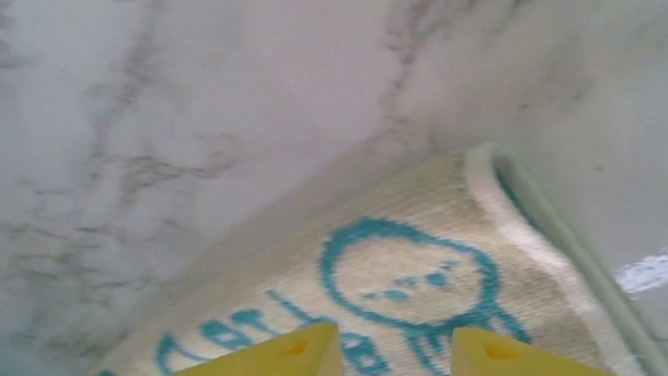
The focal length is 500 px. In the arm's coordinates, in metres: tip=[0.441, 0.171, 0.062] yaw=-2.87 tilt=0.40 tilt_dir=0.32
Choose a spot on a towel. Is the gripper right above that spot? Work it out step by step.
Towel: pixel (440, 252)
Going straight down, the gripper lands at: (458, 238)
Offset right in the picture ≈ -0.005 m
Offset up in the picture ≈ -0.006 m
Picture right, in the arm's axes = (cos(yaw), sin(yaw)) = (cos(-2.87), sin(-2.87)) = (-0.963, -0.268)
Picture up, in the arm's axes = (-sin(yaw), cos(yaw)) = (0.268, -0.963)
Move = offset right · picture right + offset up · picture up = -0.005 · (-0.963, -0.268) + (-0.006) · (0.268, -0.963) = (0.003, 0.007) m
Goal = tip + move = (0.441, 0.171) + (0.003, 0.007) = (0.444, 0.178) m
Length of the move = √(0.003² + 0.007²) = 0.008 m
Lined up (within 0.02 m)? 0.008 < 0.02, so yes
